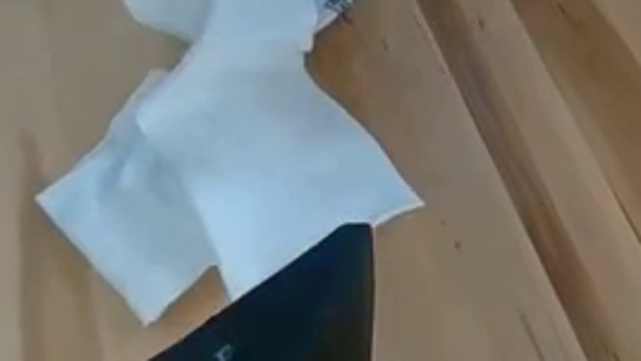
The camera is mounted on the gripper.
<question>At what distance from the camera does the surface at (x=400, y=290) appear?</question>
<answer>33.3 centimeters</answer>
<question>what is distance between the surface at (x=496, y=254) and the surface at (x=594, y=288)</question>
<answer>4.4 centimeters</answer>
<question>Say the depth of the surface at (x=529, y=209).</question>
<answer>33.8 centimeters</answer>
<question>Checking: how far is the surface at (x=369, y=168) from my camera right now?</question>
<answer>34.4 centimeters</answer>
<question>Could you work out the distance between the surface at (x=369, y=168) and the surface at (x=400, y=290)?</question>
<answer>5.4 centimeters</answer>
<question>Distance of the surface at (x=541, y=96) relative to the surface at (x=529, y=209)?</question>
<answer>5.7 centimeters</answer>
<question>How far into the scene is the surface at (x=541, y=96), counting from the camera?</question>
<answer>35.8 centimeters</answer>
